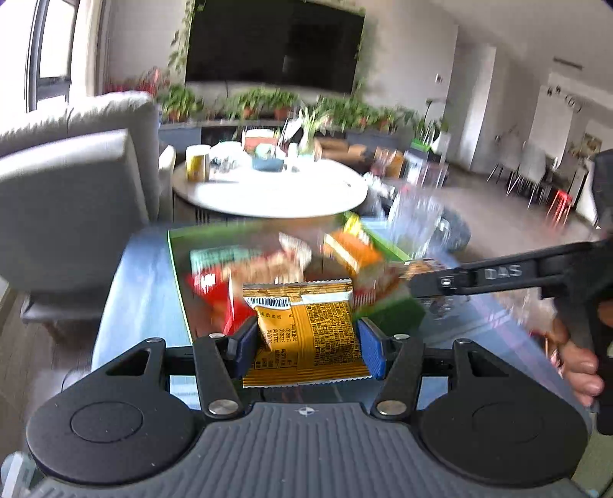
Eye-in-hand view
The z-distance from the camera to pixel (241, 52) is 1.93 m.
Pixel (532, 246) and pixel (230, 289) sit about 2.86 m from each other.
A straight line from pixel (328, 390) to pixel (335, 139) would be 2.57 m long.
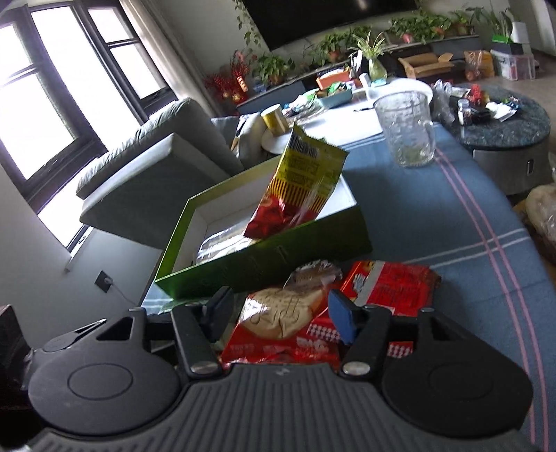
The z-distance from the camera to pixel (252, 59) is 2.06 m.
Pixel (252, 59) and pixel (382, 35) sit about 1.27 m from each other.
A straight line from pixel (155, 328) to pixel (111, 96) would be 2.08 m long.
